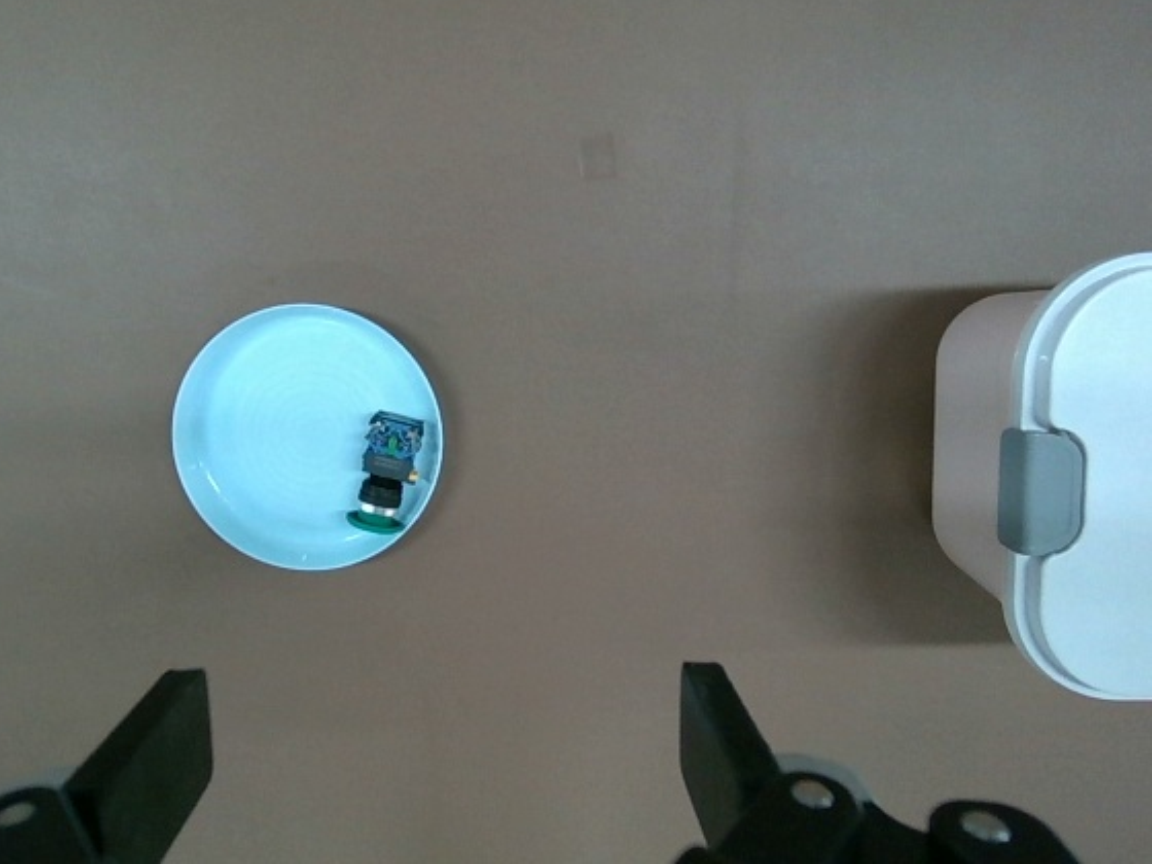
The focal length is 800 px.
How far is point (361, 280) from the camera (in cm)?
54.7
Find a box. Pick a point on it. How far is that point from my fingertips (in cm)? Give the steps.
Where the fingertips would meet: at (450, 680), depth ≈ 16.4 cm
Box: at (1070, 494), depth ≈ 40.0 cm
Ahead = object depth - fingertip depth = 40.0 - 16.4 = 23.6 cm
Right of the fingertips ≈ 29.9 cm
Down from the fingertips ≈ -0.4 cm
Distance = √(ahead² + right² + down²) = √(23.6² + 29.9² + (-0.4)²) = 38.1 cm
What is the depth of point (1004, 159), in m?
0.53
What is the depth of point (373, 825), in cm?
59.3
